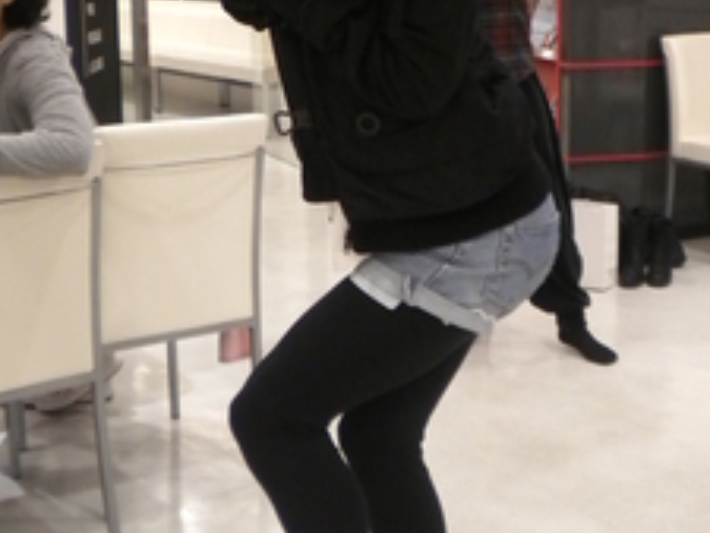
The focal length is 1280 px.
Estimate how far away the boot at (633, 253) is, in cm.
485.7
